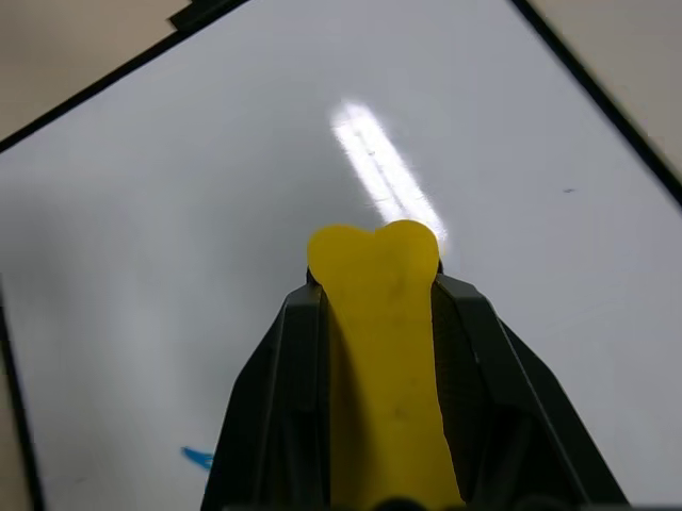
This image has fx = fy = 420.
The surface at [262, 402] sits 6.3 cm from the camera.
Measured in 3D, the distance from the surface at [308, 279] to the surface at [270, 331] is 2.7 cm.
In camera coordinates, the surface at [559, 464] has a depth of 5.5 cm.
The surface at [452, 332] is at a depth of 7.8 cm.
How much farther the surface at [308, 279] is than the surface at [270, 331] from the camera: 2.5 cm.
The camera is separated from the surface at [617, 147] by 13.0 cm.
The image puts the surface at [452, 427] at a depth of 7.7 cm.
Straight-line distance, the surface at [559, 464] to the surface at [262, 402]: 4.2 cm.
